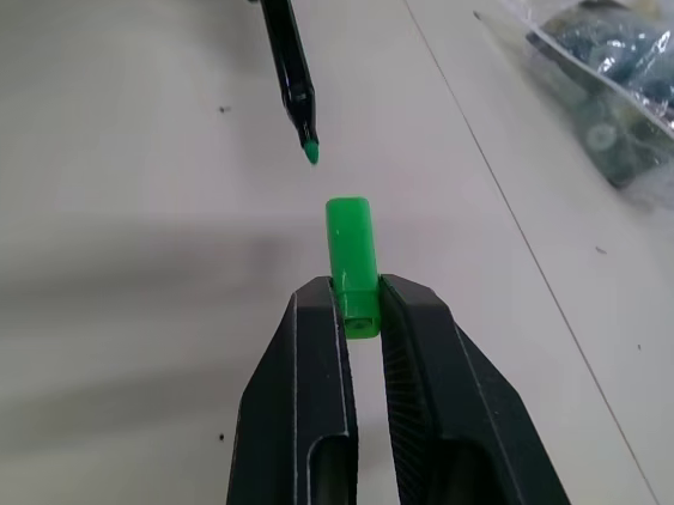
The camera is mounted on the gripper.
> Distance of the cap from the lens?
10.1 cm
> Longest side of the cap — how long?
3.2 cm
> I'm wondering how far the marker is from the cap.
10.9 cm
